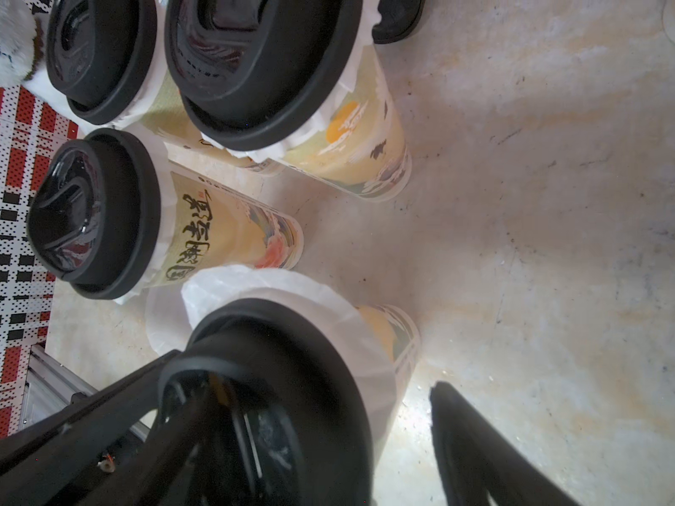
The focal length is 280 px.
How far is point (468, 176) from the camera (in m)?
0.226
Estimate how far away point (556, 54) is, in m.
0.204
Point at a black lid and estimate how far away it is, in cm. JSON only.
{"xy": [95, 211], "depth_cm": 13.5}
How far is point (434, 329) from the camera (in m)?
0.231
